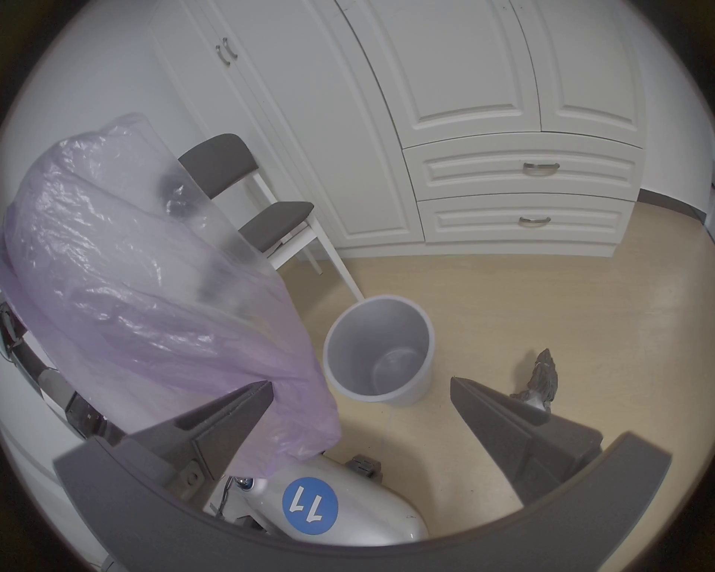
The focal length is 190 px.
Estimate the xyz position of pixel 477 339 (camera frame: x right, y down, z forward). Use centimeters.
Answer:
(35.1, 15.3, 49.7)

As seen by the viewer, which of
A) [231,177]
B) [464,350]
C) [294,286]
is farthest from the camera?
[294,286]

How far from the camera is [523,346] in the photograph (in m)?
0.42

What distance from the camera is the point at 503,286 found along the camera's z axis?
56.0 cm

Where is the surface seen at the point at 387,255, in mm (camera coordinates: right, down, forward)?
(143, -144, 892)

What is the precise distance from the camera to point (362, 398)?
29.7 centimetres

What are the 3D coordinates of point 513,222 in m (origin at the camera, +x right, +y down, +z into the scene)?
(0.521, -0.213, 0.519)

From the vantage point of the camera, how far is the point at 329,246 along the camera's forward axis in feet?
1.85

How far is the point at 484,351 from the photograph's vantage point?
0.47m

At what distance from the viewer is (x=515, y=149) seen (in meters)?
0.35

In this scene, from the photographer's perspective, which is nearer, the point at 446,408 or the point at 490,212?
the point at 446,408

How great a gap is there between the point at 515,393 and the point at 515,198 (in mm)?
554

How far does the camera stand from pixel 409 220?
687 millimetres

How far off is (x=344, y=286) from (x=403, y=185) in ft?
1.62

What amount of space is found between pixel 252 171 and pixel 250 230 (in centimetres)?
30.2

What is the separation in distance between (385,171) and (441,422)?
74.1 cm

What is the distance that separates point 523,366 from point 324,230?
35.79 inches

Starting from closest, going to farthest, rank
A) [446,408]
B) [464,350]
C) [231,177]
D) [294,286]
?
1. [446,408]
2. [464,350]
3. [231,177]
4. [294,286]

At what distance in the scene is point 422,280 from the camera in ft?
2.38

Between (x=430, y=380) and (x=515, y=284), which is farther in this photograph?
(x=515, y=284)

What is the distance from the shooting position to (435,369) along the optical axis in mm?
498

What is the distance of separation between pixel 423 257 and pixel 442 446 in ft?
2.23

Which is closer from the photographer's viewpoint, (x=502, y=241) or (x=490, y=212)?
(x=490, y=212)
